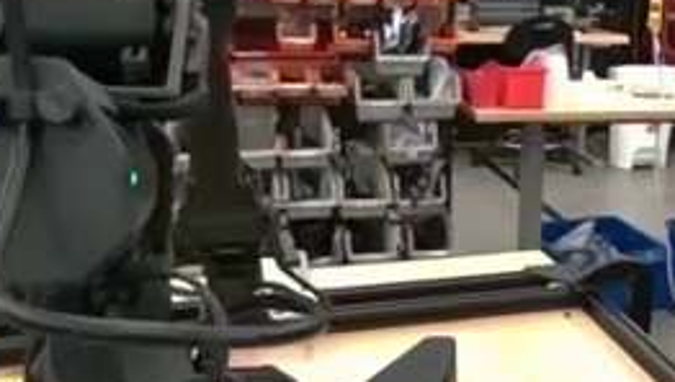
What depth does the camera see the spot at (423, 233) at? Looks like 8.4 feet.
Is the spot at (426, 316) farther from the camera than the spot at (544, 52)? No.
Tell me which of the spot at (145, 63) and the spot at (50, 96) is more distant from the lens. Looks like the spot at (145, 63).
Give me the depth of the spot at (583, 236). The camera is 10.0 feet from the spot at (583, 236).
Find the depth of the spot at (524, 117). Estimated at 7.9 feet.
